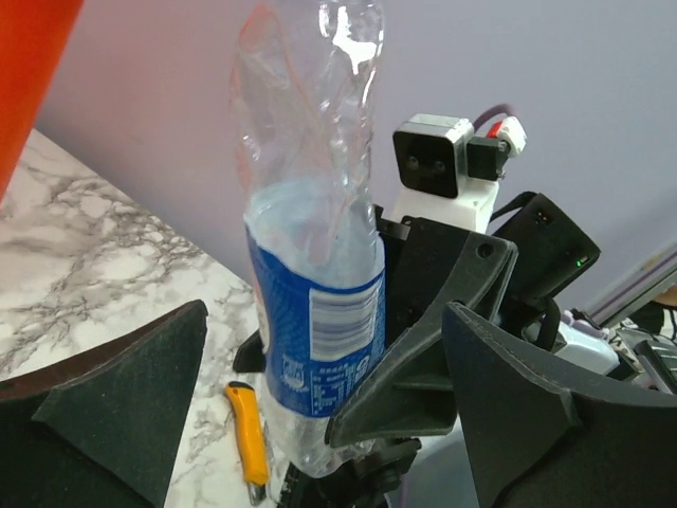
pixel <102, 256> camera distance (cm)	57.0
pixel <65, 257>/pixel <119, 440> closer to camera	pixel <119, 440>
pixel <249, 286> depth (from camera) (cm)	72.9
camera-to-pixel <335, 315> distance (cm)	13.0
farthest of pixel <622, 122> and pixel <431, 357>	pixel <622, 122>
